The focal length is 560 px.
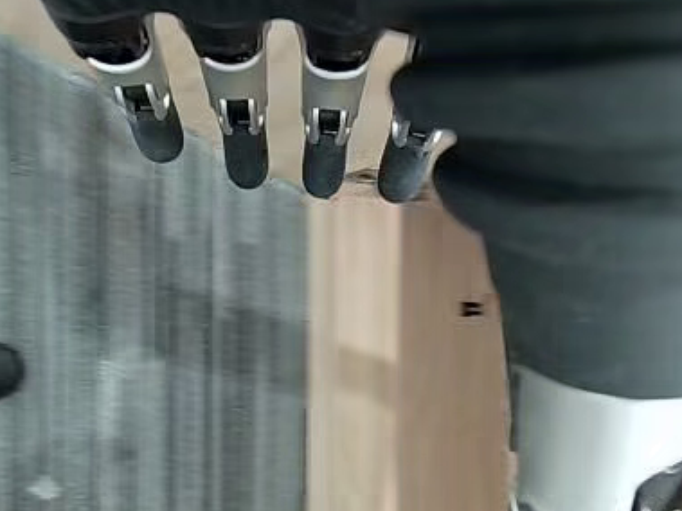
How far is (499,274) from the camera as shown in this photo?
81 millimetres

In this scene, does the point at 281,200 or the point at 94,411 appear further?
the point at 281,200

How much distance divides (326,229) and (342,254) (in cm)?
4.4

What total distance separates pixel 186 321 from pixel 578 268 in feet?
2.01

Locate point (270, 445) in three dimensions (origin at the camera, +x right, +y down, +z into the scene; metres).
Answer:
(-0.090, 0.244, 0.695)

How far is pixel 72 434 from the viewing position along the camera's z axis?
21.95 inches

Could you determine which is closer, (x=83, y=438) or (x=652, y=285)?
(x=652, y=285)

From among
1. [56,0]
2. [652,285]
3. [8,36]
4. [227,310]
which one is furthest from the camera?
[227,310]

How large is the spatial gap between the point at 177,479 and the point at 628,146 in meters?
0.66

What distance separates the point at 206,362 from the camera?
0.65 m

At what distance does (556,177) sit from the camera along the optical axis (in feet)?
0.22

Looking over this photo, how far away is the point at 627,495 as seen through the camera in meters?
0.08

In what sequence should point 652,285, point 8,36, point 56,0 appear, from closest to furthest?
point 652,285, point 56,0, point 8,36

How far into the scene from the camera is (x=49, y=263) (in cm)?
55.8

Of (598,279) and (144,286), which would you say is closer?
(598,279)

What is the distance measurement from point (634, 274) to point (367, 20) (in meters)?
0.04

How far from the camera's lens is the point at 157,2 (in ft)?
0.27

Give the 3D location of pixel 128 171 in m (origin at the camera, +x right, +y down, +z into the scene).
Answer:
(-0.233, -0.091, 0.612)

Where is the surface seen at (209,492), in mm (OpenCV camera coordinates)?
(-159, 287, 644)

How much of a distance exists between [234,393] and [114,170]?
0.29m

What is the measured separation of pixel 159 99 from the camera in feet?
0.49

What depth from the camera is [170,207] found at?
0.64 m

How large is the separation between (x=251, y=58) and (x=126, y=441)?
56.0 cm
